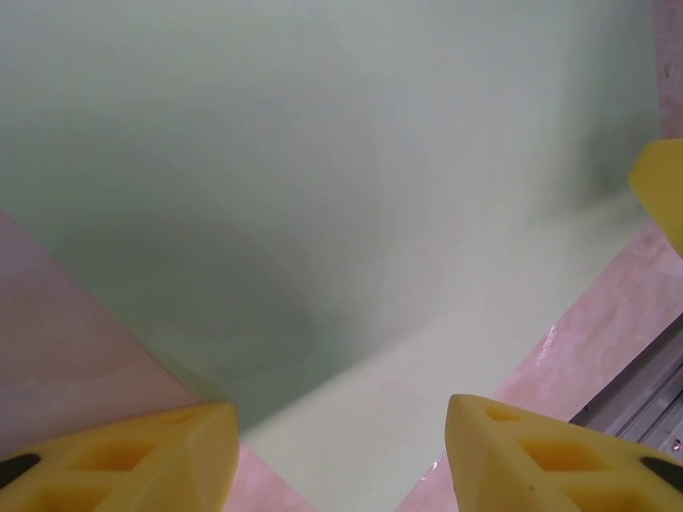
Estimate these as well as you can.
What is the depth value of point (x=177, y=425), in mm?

It's roughly 74 millimetres from the lens.

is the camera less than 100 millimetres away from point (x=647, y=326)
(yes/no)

no

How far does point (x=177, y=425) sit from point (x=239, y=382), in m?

About 0.018 metres apart.

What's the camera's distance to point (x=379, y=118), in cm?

I'd estimate 9.3 centimetres.

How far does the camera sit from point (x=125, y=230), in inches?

Roughly 2.8 inches from the viewpoint.

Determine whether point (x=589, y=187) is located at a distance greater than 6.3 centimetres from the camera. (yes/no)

yes

